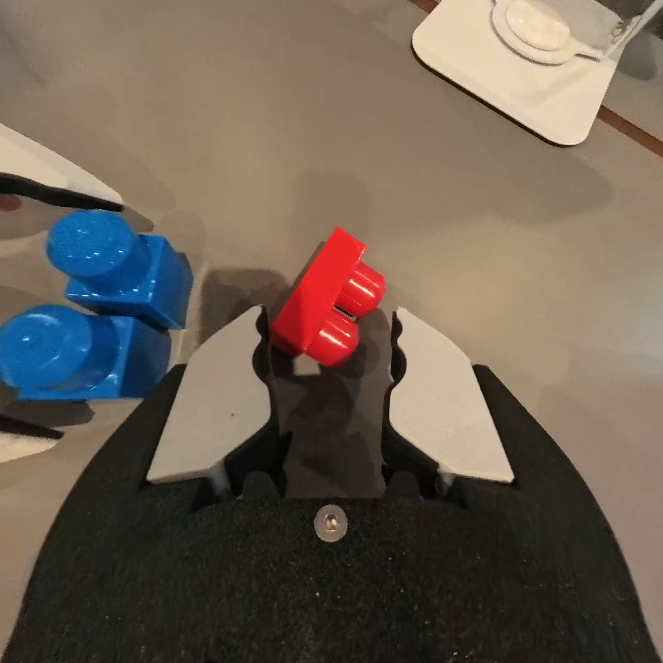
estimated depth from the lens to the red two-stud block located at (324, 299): 12.8 centimetres
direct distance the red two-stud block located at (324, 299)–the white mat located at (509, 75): 27.9 centimetres
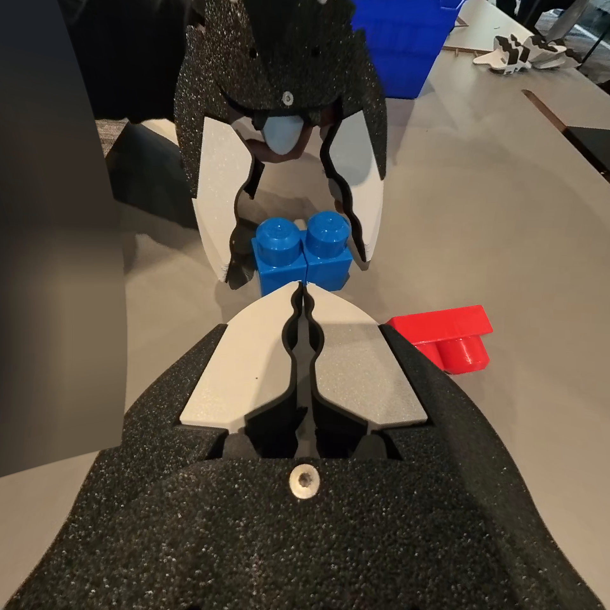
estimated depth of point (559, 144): 35.4 centimetres
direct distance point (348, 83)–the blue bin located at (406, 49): 30.3 centimetres
